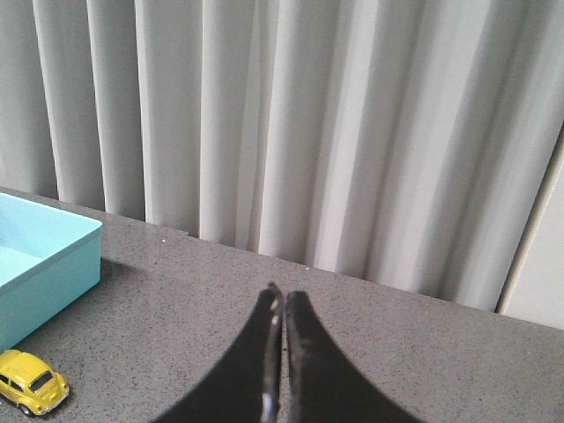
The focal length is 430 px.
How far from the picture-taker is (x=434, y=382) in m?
0.562

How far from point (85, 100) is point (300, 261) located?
502 millimetres

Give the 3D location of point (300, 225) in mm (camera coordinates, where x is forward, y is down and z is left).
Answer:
(774, 41, -28)

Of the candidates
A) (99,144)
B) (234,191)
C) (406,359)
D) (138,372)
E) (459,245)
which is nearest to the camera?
(138,372)

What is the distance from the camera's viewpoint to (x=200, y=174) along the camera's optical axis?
2.660 feet

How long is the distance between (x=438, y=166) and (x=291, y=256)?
309mm

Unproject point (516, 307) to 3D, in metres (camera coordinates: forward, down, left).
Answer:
(0.694, 0.168, -0.369)

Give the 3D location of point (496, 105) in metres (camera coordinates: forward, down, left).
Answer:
(0.616, -0.137, -0.299)

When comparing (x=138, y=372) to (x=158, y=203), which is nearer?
(x=138, y=372)

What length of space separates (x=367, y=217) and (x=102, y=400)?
1.514 feet

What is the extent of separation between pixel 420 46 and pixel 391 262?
0.353 metres

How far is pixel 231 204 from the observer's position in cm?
79.5

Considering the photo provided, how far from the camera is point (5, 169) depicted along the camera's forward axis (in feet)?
3.036

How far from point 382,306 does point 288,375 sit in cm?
63.1

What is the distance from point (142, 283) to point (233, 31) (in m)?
0.418

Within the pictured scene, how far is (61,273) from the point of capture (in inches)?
23.06

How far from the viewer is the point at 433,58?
0.608 m

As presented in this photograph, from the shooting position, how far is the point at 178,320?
621mm

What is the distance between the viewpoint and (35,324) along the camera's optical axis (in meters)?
0.572

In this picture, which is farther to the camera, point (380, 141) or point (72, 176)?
point (72, 176)

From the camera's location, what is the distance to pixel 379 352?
599 mm

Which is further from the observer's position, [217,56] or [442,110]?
[217,56]

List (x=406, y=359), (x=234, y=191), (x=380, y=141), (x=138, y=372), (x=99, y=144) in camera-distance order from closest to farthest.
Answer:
(x=138, y=372) → (x=406, y=359) → (x=380, y=141) → (x=234, y=191) → (x=99, y=144)
